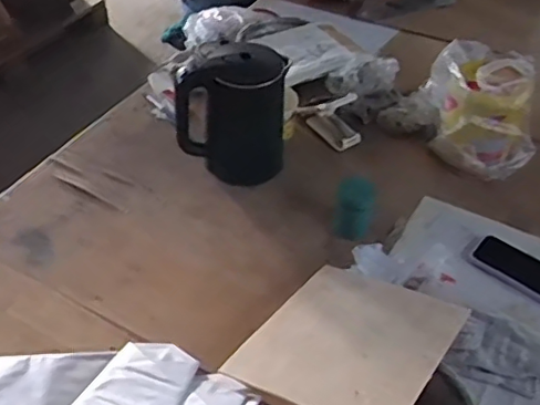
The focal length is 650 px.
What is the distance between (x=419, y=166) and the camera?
1227mm

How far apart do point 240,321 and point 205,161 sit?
0.36 meters

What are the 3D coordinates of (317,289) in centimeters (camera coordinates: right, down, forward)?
(7.2, 13.3, 99.1)

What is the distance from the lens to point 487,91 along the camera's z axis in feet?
3.65

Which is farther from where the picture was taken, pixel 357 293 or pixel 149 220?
pixel 149 220

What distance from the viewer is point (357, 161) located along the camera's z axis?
4.087 feet

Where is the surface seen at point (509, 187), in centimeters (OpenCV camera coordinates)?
(43.7, -2.7, 117.2)

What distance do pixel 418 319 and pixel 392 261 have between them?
14.8 cm

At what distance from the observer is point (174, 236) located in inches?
44.43

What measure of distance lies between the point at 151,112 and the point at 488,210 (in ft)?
2.38

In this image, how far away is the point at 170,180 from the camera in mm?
1208

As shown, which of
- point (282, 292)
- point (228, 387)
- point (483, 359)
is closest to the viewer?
point (228, 387)

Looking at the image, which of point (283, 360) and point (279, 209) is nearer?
point (283, 360)

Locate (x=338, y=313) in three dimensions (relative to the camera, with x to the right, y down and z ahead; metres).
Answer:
(0.097, 0.159, 0.926)

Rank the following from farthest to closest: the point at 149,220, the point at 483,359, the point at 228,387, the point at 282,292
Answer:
the point at 149,220, the point at 282,292, the point at 483,359, the point at 228,387

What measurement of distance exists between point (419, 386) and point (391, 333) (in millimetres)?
119

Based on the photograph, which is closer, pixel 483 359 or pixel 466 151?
pixel 483 359

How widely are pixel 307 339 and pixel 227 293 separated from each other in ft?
0.67

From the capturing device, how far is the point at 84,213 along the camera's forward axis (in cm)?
116.2

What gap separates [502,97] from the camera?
1115 mm

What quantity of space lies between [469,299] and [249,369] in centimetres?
38.2

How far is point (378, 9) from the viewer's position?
5.665 ft

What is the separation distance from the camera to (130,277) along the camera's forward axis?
1061mm
